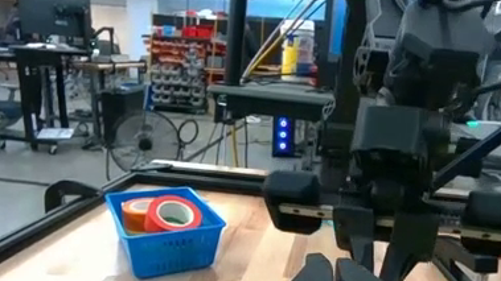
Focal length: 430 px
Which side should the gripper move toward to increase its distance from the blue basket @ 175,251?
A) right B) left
A
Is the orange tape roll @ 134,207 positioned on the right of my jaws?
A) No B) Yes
A
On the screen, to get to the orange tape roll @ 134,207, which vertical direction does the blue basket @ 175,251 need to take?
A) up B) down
A
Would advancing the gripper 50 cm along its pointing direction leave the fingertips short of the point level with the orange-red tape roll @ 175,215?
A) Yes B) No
B
